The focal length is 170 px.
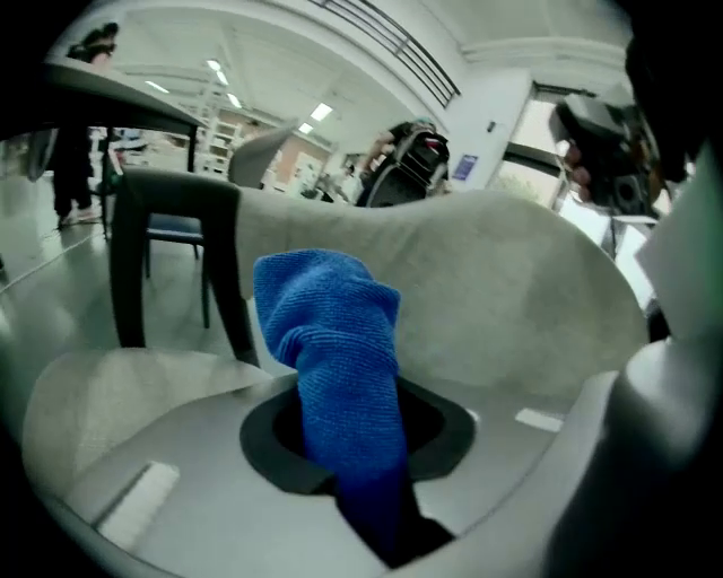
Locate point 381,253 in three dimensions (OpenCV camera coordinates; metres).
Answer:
(0.024, -0.035, 0.178)

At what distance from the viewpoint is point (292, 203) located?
143 millimetres

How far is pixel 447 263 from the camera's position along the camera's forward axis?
171 mm

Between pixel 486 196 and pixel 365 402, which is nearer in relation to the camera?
pixel 365 402

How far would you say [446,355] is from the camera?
0.17m

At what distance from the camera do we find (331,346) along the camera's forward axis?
6.8 cm

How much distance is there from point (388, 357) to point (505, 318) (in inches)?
6.22

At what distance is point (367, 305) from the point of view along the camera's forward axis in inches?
3.20

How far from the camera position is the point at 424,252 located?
0.578 ft

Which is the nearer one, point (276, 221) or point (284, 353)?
point (284, 353)

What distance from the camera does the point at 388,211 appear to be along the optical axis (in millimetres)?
172

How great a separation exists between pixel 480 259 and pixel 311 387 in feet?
0.63

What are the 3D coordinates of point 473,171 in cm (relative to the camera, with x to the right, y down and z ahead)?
(159.5, -160.1, 183.2)

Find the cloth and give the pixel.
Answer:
(332, 340)

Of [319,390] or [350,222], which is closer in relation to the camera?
[319,390]

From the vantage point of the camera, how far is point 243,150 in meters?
0.27

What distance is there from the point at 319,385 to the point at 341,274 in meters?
0.05

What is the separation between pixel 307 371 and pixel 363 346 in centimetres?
2.7
